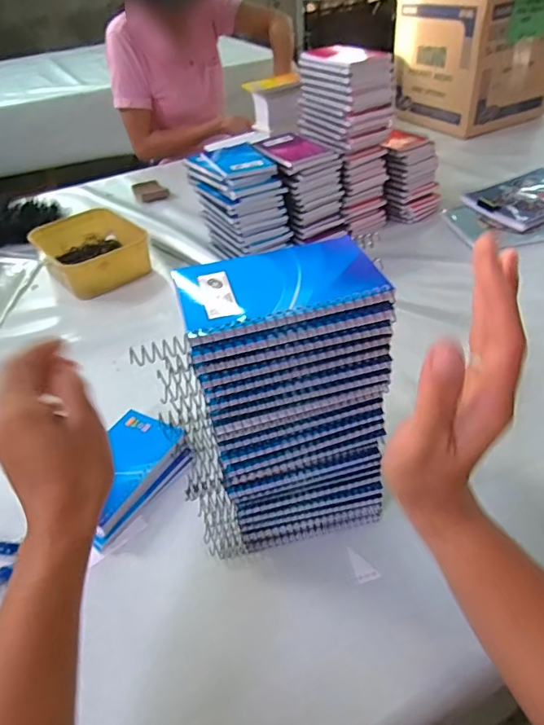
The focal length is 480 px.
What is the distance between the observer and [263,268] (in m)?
0.331

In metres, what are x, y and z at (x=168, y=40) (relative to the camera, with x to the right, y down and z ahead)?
(-0.271, -0.839, 1.258)

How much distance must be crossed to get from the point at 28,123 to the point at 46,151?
0.161 metres

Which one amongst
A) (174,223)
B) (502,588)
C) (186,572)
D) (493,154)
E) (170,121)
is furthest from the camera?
(170,121)

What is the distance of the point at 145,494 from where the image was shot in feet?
1.586

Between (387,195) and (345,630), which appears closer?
(345,630)

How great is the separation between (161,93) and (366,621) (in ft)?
4.435

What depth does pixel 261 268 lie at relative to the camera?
1.085 ft

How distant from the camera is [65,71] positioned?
7.784ft

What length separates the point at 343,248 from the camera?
0.337m

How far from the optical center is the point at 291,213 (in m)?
0.793

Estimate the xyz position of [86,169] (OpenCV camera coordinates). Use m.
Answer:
(-0.973, -1.016, 2.536)

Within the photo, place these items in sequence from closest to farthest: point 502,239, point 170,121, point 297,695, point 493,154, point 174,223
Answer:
1. point 297,695
2. point 502,239
3. point 174,223
4. point 493,154
5. point 170,121

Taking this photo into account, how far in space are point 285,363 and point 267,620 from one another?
225mm

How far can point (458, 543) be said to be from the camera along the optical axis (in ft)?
0.938

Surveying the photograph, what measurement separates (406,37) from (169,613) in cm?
141.0

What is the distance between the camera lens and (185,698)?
13.95 inches

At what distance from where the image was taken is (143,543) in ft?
1.508

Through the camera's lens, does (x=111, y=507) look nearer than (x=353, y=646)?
No

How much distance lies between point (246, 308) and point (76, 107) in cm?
246.3

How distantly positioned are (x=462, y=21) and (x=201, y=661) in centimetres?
131.7

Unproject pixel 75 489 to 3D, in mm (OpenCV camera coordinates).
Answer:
(-115, 75, 283)

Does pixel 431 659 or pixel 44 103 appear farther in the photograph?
pixel 44 103
